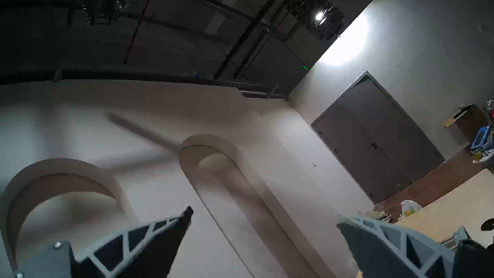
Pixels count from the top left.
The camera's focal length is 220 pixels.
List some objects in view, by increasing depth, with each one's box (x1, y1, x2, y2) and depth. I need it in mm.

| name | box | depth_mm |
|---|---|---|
| white plastic bag | [401, 200, 422, 217] | 1843 |
| cardboard box | [442, 104, 490, 143] | 2610 |
| gray double door | [312, 76, 444, 203] | 4023 |

